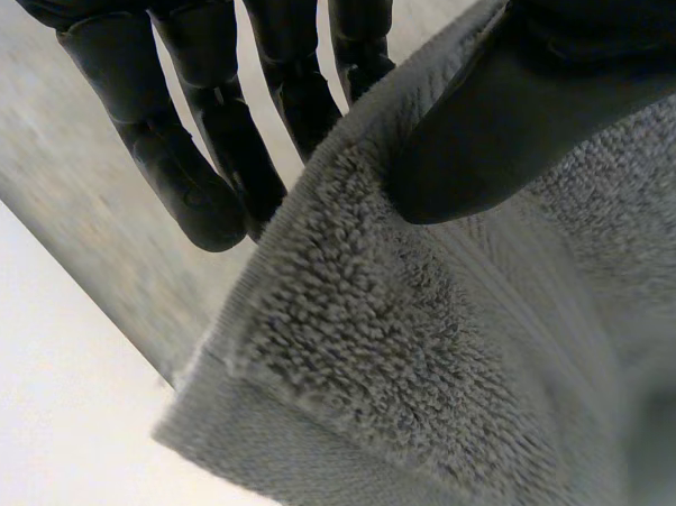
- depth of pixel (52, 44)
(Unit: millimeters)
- Looks like 657 millimeters.
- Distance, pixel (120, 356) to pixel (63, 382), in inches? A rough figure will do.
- About 3 inches apart.
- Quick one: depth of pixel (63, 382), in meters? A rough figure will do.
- 0.56 meters from the camera.
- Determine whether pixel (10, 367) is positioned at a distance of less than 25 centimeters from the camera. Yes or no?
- No.
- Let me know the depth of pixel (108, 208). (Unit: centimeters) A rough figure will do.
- Maybe 66 centimeters.
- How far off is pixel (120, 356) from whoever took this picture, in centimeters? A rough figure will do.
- 63 centimeters from the camera.
